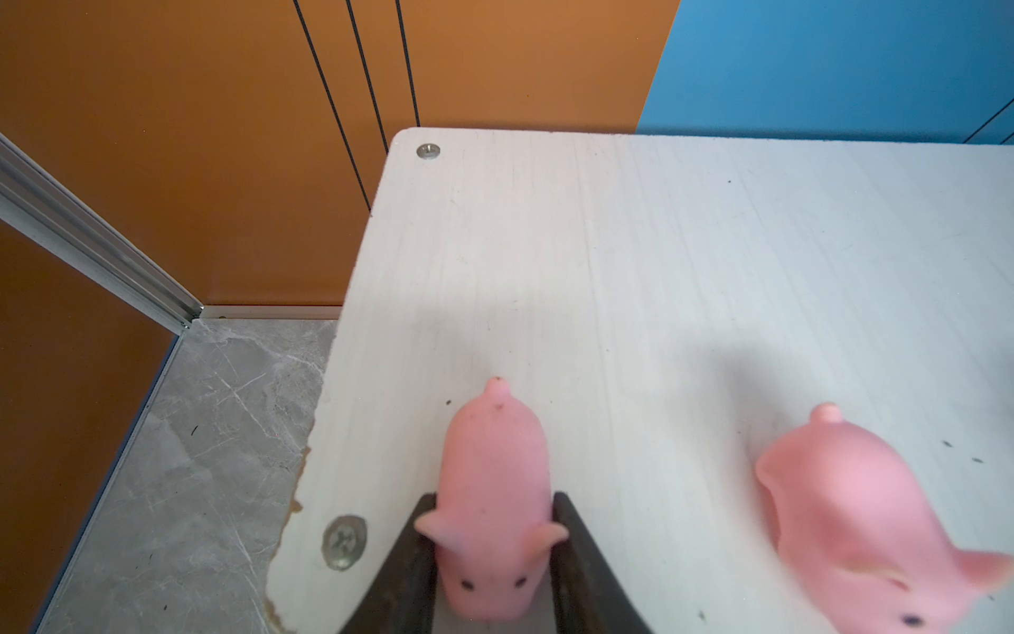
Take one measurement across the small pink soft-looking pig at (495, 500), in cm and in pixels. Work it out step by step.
Physical size ≈ 3.1 cm
Edge pixels: (417, 519), (550, 487)
Size in the image = √((550 - 417)² + (519 - 487)²) = 137 px
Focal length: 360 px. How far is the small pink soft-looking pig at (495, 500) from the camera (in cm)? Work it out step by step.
Depth = focal length × physical size / size in the image = 360 × 3.1 / 137 = 8.1 cm
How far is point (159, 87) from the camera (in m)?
0.299
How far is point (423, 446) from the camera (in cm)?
10.9
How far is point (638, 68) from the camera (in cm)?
28.8
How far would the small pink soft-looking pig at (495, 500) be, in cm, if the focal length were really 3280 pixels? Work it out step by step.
Depth = focal length × physical size / size in the image = 3280 × 3.1 / 137 = 74.2 cm
